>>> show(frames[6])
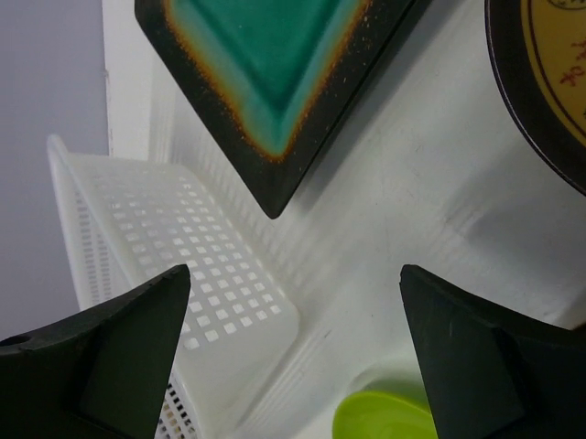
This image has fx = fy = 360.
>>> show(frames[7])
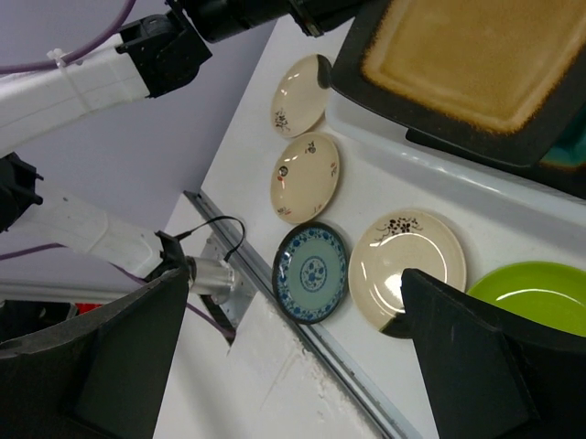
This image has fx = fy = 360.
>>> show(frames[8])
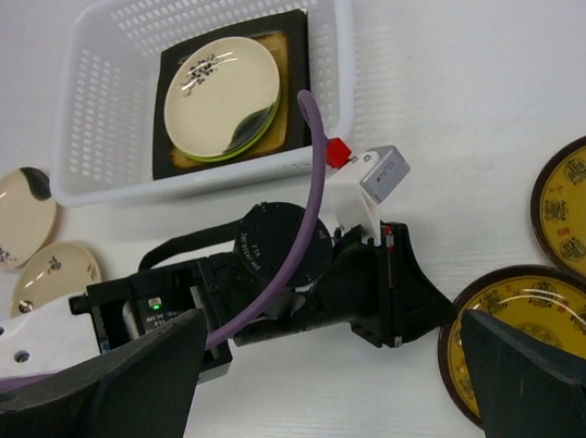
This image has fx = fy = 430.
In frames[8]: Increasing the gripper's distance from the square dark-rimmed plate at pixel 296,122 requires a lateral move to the right.
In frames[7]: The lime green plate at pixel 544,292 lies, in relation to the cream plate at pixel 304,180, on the right side of it in the image.
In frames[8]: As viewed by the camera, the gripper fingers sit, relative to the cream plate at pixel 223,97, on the right.
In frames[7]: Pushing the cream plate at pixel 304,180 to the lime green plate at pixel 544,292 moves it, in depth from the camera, closer
